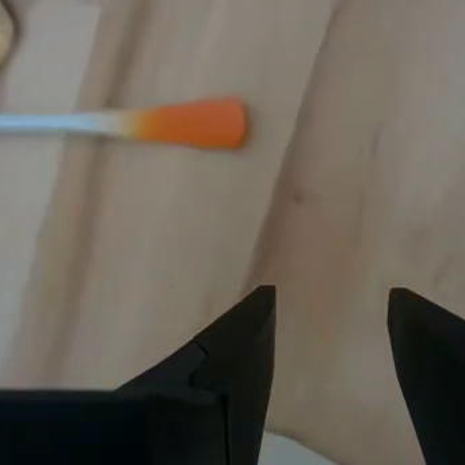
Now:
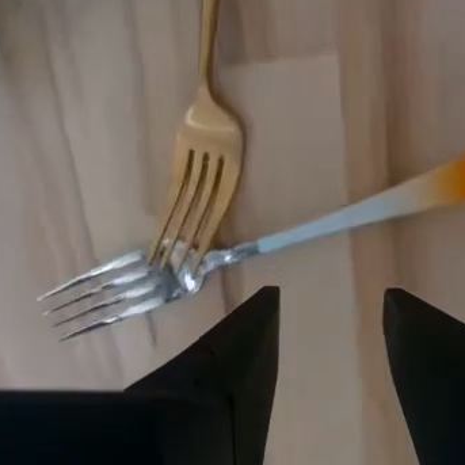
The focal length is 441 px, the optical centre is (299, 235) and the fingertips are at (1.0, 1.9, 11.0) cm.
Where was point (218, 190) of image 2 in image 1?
out of view
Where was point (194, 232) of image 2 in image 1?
out of view
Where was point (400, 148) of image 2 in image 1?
[121, 86]
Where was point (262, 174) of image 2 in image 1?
[18, 70]
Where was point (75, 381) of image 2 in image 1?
out of view
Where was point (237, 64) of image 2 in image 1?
out of view
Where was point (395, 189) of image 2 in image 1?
[106, 112]
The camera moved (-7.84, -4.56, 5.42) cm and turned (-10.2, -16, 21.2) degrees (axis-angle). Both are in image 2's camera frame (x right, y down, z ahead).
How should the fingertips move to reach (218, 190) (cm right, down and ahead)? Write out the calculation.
Same point in image 1: out of view, so can't triangulate
Depth ≈ 15.6 cm
Right of the camera = (x − centre x) × depth ÷ focal length = (218 − 299) × 15.6 ÷ 441 = -2.9 cm
Down from the camera = (y − centre y) × depth ÷ focal length = (190 − 235) × 15.6 ÷ 441 = -1.6 cm
From the fingertips = (right, down, depth) − fingertips = (-2.9, -1.6, 15.6) − (1.0, 1.9, 11.0) = (-3.9, -3.5, 4.6) cm
Would the fingertips close on that exact spot? no
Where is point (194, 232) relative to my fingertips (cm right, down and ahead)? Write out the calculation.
Same point in image 1: out of view, so can't triangulate
Depth ≈ 16.4 cm
Right of the camera = (x − centre x) × depth ÷ focal length = (194 − 299) × 16.4 ÷ 441 = -3.9 cm
Down from the camera = (y − centre y) × depth ÷ focal length = (232 − 235) × 16.4 ÷ 441 = -0.1 cm
From the fingertips = (right, down, depth) − fingertips = (-3.9, -0.1, 16.4) − (1.0, 1.9, 11.0) = (-4.9, -2.0, 5.4) cm
Would the fingertips close on that exact spot? no
